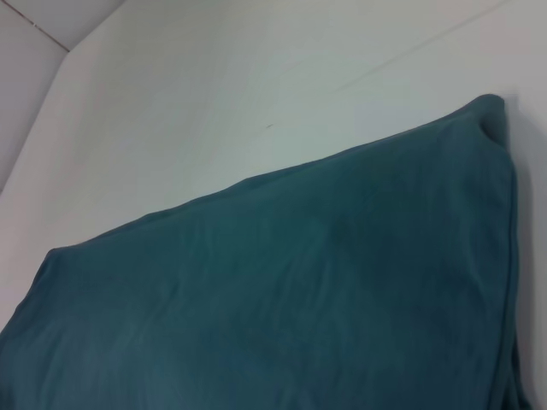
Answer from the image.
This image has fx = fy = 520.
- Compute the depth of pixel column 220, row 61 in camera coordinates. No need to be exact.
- About 62 centimetres
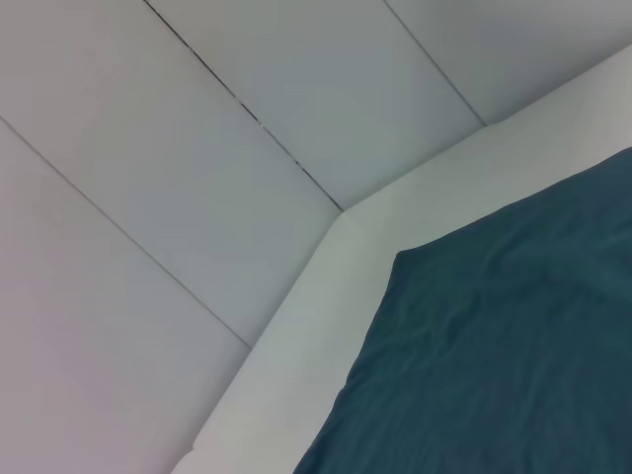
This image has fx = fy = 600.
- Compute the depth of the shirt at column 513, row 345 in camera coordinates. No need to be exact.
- About 51 centimetres
